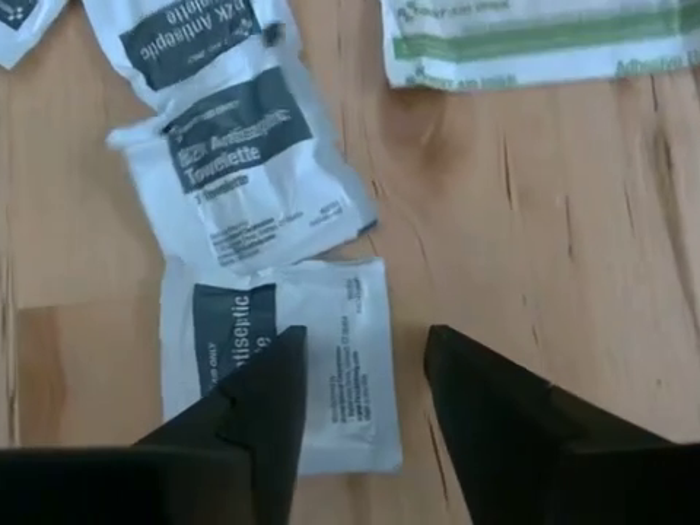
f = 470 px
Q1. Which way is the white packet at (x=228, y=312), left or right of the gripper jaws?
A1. I'm going with left.

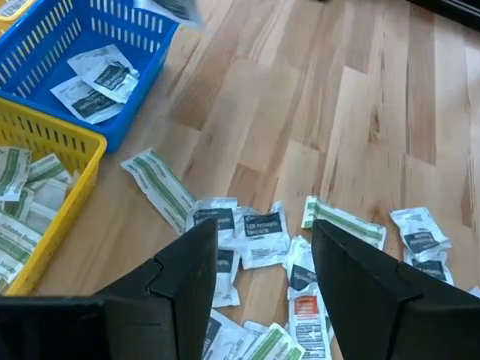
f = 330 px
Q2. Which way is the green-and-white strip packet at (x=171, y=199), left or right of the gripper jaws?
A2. I'm going with left.

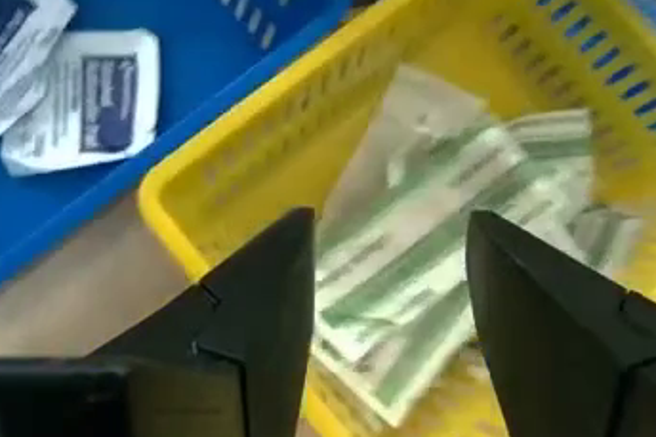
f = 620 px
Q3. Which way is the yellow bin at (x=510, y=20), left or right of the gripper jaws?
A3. I'm going with right.

